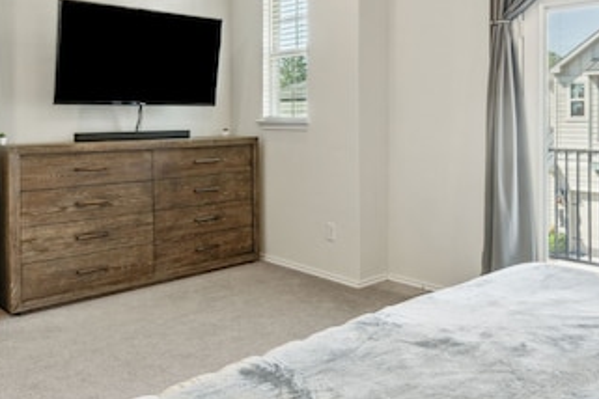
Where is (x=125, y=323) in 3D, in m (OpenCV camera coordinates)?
(-1.00, 0.71, 3.66)

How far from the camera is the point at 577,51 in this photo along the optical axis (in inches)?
126

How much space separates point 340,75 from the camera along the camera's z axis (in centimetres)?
423

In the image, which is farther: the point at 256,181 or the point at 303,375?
the point at 256,181

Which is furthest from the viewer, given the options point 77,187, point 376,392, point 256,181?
point 256,181

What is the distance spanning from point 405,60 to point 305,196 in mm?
1307

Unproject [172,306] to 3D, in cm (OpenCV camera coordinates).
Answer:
(-79, 67, 393)

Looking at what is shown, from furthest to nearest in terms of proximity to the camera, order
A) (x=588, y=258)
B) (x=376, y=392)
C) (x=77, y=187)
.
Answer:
(x=77, y=187)
(x=588, y=258)
(x=376, y=392)

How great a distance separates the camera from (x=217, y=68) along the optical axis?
488cm

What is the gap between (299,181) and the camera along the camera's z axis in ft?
15.4

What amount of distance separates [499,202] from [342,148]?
1253 mm

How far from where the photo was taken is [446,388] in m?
1.24

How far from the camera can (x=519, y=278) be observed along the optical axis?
202 cm

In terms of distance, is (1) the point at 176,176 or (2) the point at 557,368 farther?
(1) the point at 176,176

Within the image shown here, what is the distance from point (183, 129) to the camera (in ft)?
16.5

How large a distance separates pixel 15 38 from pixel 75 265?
64.2 inches

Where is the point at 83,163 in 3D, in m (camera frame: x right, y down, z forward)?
(-1.41, -0.25, 4.02)

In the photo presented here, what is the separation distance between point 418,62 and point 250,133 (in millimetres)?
1706

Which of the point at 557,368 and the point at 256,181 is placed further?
the point at 256,181

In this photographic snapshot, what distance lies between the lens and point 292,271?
4723 mm

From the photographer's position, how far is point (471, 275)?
3.90 meters

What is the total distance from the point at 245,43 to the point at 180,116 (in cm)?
84

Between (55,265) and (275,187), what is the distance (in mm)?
1729
